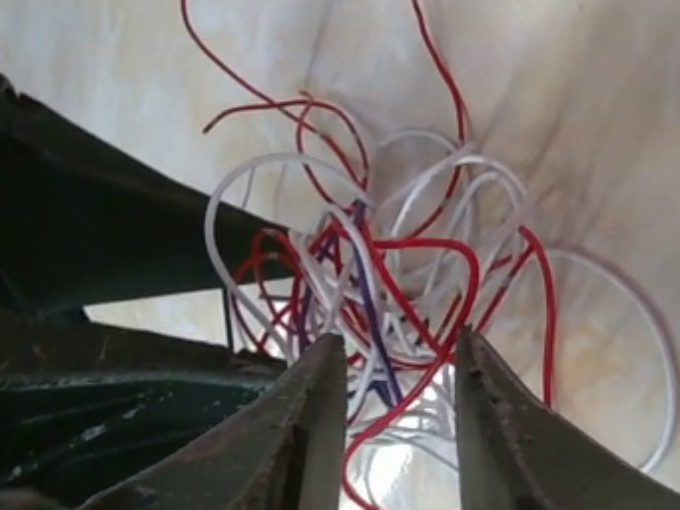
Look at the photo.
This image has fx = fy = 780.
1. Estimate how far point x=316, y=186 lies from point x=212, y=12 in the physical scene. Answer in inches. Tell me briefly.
Point x=212, y=12 and point x=316, y=186 sit about 3.1 in from each other.
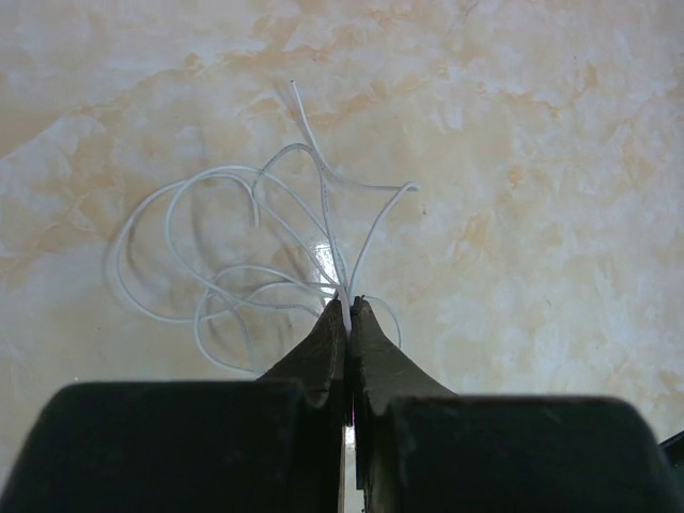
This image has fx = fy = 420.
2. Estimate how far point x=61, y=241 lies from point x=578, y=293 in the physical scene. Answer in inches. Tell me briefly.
Point x=578, y=293 and point x=61, y=241 sit about 11.6 in from each other.
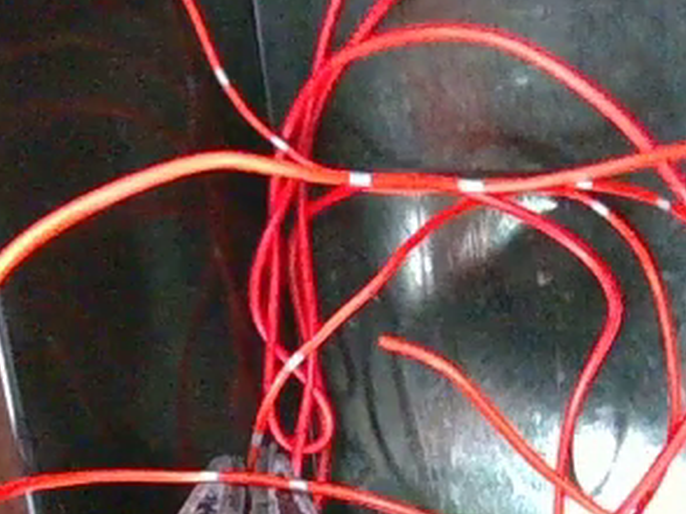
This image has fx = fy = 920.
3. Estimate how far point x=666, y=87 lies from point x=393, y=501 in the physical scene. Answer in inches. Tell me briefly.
Point x=393, y=501 and point x=666, y=87 sit about 3.5 in from each other.
